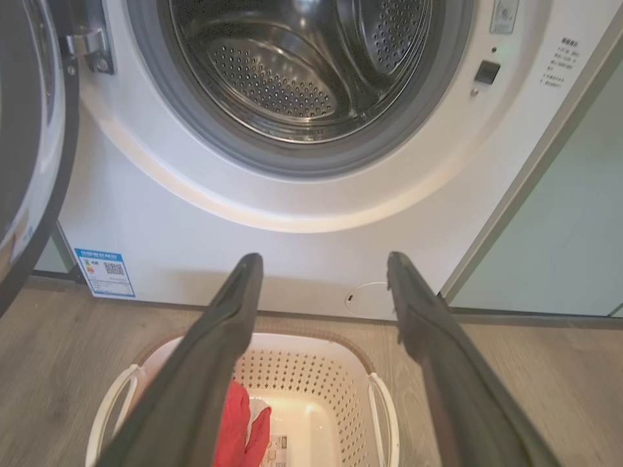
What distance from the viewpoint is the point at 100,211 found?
1.457 ft

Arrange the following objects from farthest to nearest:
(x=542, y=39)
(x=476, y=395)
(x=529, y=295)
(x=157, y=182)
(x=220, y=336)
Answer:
(x=529, y=295) → (x=157, y=182) → (x=542, y=39) → (x=220, y=336) → (x=476, y=395)

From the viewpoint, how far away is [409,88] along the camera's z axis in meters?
0.355

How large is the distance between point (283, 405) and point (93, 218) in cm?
38.3

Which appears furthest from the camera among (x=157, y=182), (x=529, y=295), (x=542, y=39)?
(x=529, y=295)

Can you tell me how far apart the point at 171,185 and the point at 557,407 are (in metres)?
0.772

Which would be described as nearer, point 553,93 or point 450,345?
point 450,345

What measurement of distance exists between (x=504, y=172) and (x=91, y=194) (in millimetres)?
534

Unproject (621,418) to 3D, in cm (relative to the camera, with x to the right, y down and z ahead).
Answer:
(60.9, 36.7, 56.4)

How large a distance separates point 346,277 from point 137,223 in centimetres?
32.1

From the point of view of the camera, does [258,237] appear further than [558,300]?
No

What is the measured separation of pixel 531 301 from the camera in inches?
23.76

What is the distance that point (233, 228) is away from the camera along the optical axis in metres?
0.462

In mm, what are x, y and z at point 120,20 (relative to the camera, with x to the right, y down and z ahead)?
(-183, -204, 304)

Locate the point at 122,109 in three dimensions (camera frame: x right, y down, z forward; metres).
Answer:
(-0.210, -0.139, 0.362)

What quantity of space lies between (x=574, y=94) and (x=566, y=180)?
13.0cm

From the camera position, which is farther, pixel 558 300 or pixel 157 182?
pixel 558 300

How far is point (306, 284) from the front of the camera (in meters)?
0.548

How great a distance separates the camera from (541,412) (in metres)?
0.555

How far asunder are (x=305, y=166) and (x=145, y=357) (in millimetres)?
298

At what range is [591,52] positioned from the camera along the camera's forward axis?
292mm

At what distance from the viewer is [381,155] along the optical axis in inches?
15.92

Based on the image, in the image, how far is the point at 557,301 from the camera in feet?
1.993
